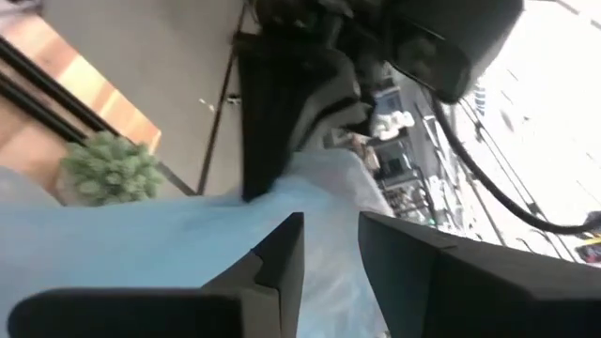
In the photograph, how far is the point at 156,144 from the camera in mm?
736

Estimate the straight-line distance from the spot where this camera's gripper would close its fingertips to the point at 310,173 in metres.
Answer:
0.046

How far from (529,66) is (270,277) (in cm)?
452.4

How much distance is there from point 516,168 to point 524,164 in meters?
0.110

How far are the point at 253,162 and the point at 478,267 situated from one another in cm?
11.1

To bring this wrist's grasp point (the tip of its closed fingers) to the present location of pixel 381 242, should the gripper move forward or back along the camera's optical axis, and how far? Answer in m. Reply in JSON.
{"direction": "back", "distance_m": 0.030}

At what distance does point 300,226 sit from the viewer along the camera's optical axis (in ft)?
0.307

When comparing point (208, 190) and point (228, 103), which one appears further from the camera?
point (228, 103)

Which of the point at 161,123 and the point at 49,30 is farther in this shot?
the point at 161,123

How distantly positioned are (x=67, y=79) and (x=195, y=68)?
2.198 m

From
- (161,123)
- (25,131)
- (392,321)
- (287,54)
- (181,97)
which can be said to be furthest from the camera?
(181,97)

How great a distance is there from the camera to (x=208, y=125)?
251.7cm

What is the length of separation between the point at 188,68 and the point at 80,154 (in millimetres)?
2273

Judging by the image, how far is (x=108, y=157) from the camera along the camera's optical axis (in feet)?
1.511

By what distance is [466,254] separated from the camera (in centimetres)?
6.2

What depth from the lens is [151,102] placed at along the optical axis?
195.0 cm

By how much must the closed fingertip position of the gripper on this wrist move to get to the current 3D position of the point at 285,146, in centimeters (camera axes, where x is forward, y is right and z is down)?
(3.5, -1.9, -3.0)

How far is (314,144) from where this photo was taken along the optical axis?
16.4cm

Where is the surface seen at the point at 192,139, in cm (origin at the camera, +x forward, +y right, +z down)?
(224.8, -81.5, -23.2)

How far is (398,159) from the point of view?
4011mm

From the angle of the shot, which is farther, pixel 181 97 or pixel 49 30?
pixel 181 97

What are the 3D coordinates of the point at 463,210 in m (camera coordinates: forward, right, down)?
(4.081, 2.181, 0.541)

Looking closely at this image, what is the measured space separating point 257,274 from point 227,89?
125.36 inches

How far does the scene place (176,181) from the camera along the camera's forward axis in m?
1.948

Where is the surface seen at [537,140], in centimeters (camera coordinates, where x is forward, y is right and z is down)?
(348.8, 273.4, -35.2)

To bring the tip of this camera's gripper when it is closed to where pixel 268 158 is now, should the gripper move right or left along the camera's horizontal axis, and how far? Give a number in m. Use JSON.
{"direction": "left", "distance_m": 0.027}

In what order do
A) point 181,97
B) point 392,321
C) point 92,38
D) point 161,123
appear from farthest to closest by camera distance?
point 181,97 > point 161,123 > point 92,38 > point 392,321
